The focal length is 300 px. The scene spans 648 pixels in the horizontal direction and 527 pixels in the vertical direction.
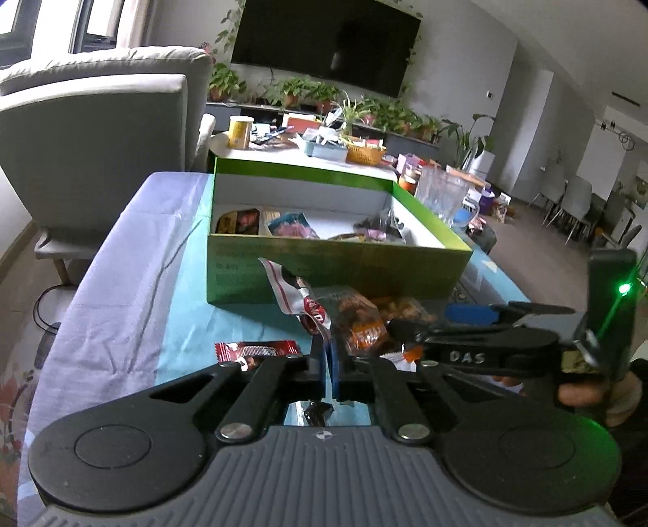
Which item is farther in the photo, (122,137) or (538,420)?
(122,137)

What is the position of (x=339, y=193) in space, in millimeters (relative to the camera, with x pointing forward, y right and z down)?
(460, 25, -121)

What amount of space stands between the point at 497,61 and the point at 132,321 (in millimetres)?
4118

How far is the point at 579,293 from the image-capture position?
6.456 ft

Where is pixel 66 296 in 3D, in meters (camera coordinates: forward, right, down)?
(0.766, -0.885, 0.088)

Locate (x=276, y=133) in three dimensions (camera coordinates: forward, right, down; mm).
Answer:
(1133, -189, -556)

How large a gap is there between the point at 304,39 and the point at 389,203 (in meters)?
2.489

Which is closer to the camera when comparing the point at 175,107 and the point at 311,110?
the point at 175,107

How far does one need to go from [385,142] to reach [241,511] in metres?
3.048

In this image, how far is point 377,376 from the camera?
88mm

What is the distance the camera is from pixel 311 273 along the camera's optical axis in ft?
0.883

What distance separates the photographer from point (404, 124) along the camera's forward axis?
2636mm

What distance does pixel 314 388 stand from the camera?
0.095 meters

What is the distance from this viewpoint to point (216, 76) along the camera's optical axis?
197.1 centimetres

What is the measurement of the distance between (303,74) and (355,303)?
2724 mm

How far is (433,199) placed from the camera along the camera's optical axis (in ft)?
1.531

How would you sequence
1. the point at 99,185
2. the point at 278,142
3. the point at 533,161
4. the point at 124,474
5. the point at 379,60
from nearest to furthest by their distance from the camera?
1. the point at 124,474
2. the point at 99,185
3. the point at 278,142
4. the point at 379,60
5. the point at 533,161

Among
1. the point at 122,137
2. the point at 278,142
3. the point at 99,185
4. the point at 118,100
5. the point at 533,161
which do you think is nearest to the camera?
the point at 118,100

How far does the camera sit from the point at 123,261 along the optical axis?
26.8 centimetres

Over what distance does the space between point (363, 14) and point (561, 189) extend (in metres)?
3.362

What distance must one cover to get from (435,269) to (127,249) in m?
0.338

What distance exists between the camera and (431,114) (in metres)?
2.849

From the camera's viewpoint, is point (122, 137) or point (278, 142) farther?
point (278, 142)
